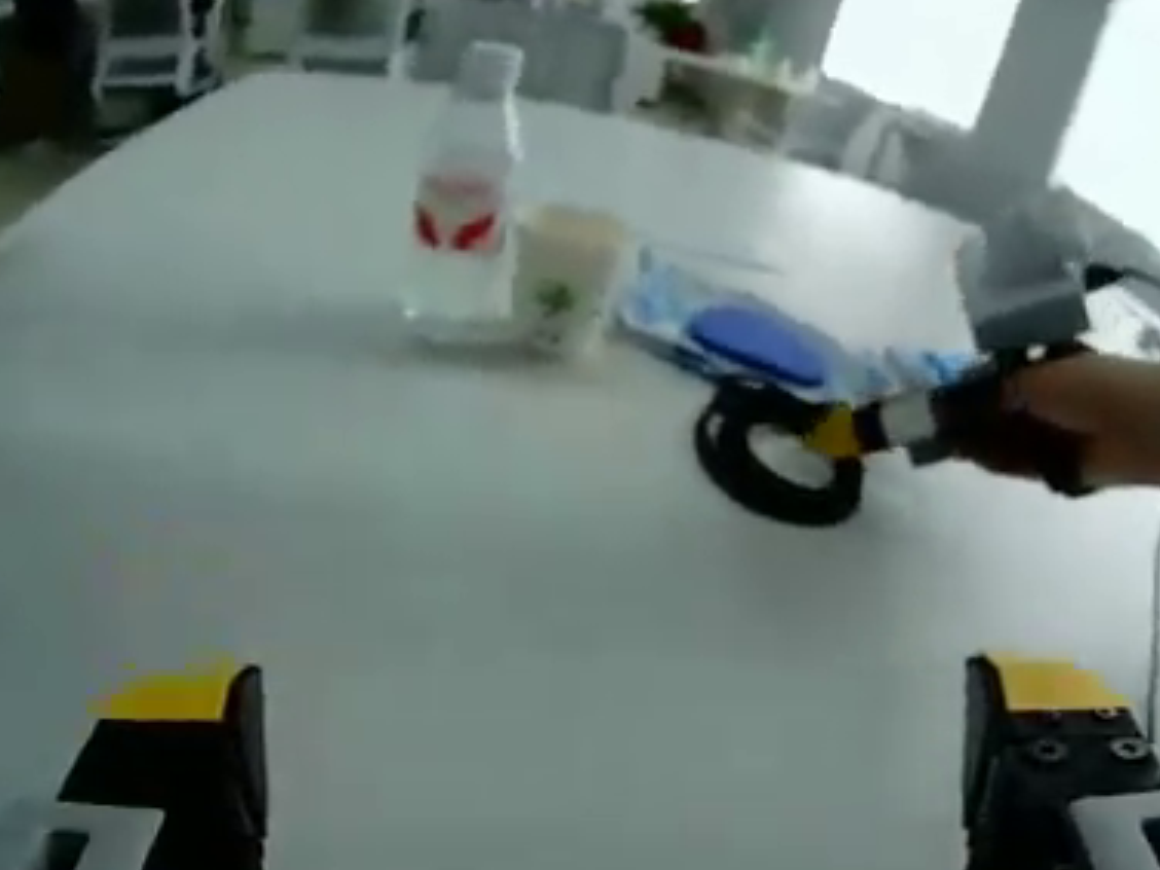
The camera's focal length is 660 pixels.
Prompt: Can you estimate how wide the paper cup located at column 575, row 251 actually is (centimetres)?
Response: 5.9 centimetres

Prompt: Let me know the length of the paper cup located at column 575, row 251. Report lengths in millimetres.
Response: 93 millimetres

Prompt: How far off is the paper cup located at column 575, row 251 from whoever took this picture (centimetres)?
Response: 35.7 centimetres

